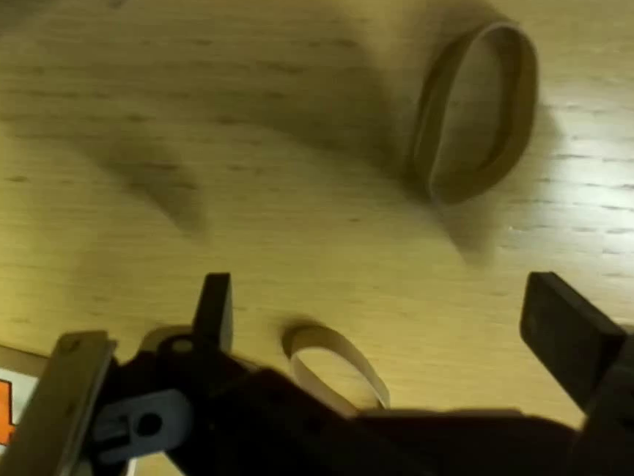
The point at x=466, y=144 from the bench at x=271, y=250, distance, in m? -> approx. 0.07 meters
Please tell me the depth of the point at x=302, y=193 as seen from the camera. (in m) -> approx. 0.18 meters
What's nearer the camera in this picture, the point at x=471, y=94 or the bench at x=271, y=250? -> the point at x=471, y=94
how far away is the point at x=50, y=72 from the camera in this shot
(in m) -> approx. 0.17 meters
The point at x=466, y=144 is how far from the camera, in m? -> approx. 0.17 meters
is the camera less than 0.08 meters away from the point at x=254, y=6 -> no
